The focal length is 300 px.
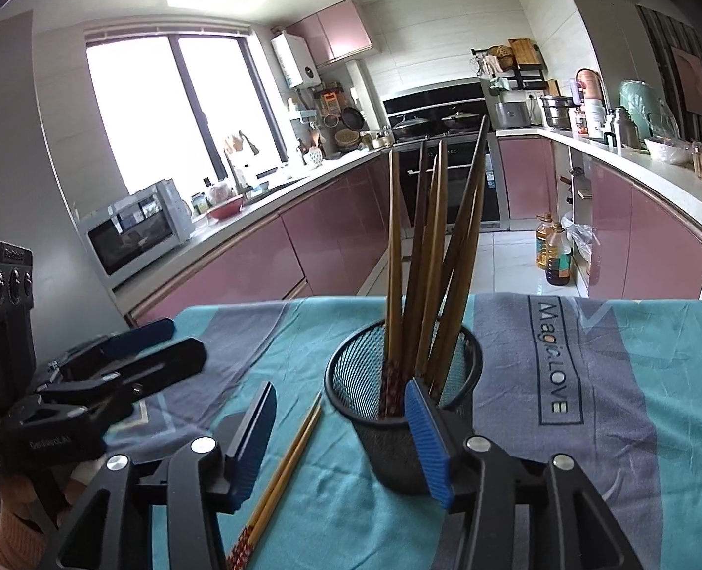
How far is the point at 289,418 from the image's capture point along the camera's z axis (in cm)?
26.5

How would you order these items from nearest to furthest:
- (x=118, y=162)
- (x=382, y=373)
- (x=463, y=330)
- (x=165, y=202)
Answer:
(x=463, y=330) → (x=382, y=373) → (x=165, y=202) → (x=118, y=162)

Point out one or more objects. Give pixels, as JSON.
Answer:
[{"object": "black mesh cup", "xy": [387, 440]}]

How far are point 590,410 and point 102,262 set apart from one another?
1117 millimetres

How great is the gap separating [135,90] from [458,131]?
7.120 ft

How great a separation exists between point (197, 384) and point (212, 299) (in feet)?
1.886

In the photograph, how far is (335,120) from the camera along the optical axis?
250.8 centimetres

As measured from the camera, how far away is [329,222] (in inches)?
60.44

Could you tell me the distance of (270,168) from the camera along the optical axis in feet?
6.819

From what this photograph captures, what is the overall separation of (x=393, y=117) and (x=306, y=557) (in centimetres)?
280.5

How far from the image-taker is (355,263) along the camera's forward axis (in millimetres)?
1780

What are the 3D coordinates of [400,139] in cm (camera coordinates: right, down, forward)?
(41.0, -119.4, 225.5)

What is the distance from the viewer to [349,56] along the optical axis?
2092 millimetres

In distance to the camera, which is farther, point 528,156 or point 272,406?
point 528,156

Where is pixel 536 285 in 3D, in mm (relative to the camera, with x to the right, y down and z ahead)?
(1040, -19, 1479)

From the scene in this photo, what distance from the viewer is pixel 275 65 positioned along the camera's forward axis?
6.445ft

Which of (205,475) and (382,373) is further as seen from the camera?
(382,373)

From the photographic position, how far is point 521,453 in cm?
16.6
